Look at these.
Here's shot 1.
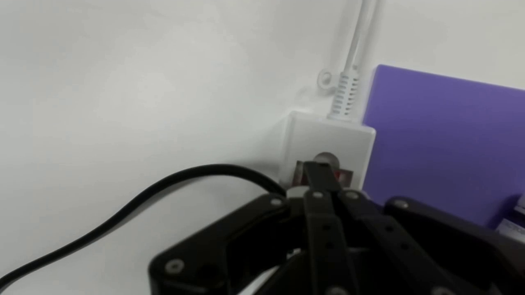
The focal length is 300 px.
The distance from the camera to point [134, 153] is 8.4 inches.
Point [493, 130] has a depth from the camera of 7.9 inches.
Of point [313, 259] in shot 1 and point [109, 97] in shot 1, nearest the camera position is point [313, 259] in shot 1.
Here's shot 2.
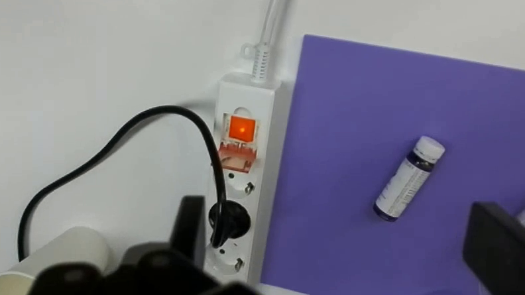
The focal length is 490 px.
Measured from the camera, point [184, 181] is 19.0 inches away.
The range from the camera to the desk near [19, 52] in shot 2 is 18.2 inches.
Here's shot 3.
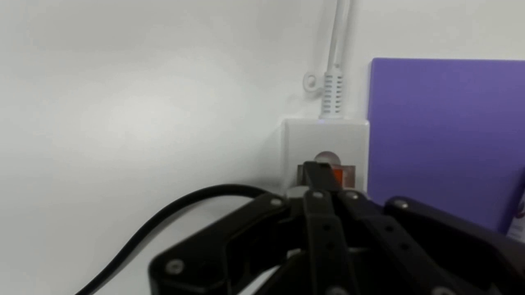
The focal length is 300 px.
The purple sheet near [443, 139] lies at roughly 8.1 inches from the camera.
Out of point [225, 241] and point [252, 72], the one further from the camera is point [252, 72].
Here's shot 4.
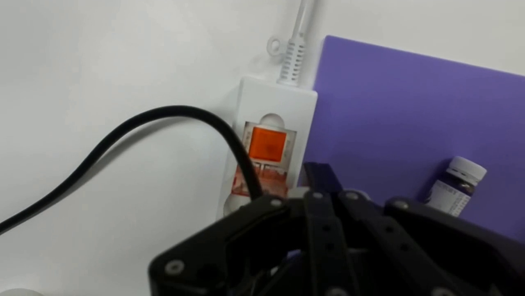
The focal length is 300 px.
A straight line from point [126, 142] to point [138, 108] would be 1.1 inches long.
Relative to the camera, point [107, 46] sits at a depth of 8.2 inches.
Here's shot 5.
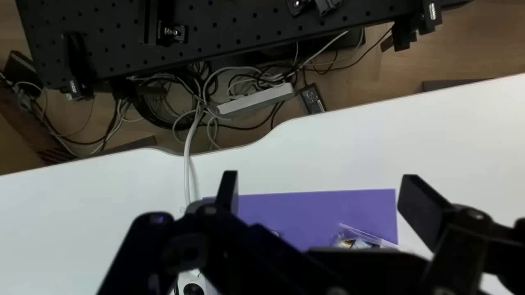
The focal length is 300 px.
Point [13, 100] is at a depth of 60.4 inches.
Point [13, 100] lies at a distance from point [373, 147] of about 71.4 inches.
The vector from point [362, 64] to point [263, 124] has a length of 18.0 inches.
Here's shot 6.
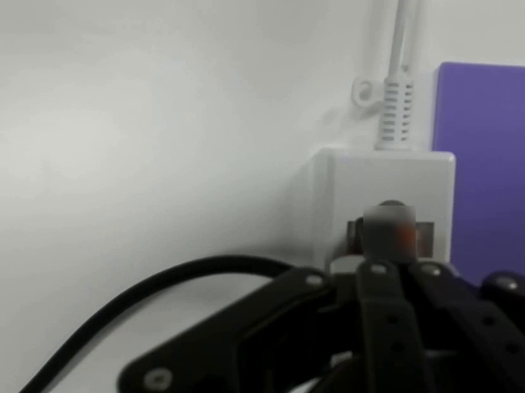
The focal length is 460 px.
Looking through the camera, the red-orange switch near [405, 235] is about 5.9 inches away.
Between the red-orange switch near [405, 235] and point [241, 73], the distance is 3.8 inches.
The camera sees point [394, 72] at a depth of 7.7 inches.
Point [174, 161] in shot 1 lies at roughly 8.4 inches from the camera.
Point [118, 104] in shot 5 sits 56.4 inches from the camera.
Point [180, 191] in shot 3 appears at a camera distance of 8.2 inches.
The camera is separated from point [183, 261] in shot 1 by 3.4 inches.
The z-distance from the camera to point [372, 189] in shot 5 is 19.0 inches.
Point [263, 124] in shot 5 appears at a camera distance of 49.8 inches.
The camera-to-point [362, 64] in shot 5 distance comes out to 45.5 inches.
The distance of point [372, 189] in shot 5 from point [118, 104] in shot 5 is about 51.9 inches.
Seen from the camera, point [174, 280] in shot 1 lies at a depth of 3.2 inches.
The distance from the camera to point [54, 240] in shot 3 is 8.4 inches.
